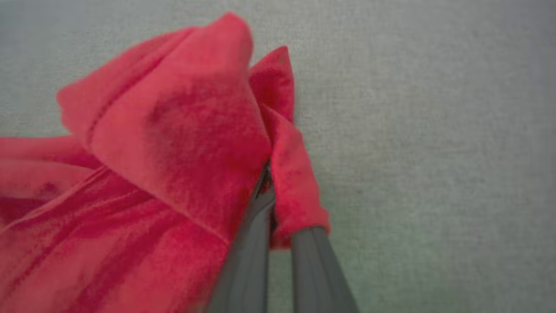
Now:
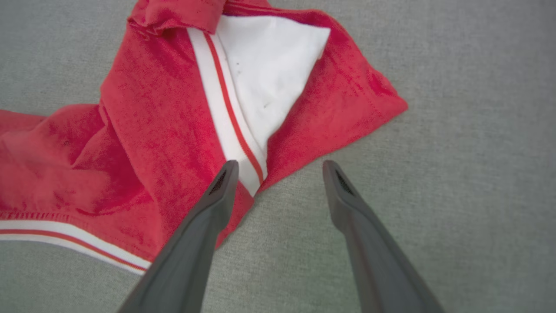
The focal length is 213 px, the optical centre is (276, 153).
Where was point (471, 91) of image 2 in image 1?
[429, 135]
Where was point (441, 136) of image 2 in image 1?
[409, 190]
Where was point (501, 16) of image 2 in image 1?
[442, 52]
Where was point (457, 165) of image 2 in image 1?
[434, 222]
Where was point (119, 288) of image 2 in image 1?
out of view
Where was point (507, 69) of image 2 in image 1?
[460, 105]
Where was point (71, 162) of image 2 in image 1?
moved
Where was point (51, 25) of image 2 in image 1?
out of view
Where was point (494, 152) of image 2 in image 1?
[470, 199]
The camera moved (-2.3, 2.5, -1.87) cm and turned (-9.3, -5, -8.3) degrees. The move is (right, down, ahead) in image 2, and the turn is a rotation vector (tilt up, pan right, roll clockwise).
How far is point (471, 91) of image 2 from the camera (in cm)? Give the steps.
In image 1: (429, 135)
Lens distortion: too large to triangulate
Estimated depth ~ 14.0 cm
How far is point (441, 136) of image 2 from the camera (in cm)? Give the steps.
In image 1: (409, 190)
Lens distortion: small
Corrected for the turn = (409, 190) rotated by (9.3, 5, 8.3) degrees = (428, 177)
Disparity in y = 177 - 136 = 41 px
Pixels from centre = 177 - 153 = 24 px
Depth = (focal length * move down - pixels from centre * move ahead) / disparity = (213 * 2.5 - 24 * (-1.87)) / 41 = (532.5 - (-44.88)) / 41 = 577.38 / 41 = 14.1 cm
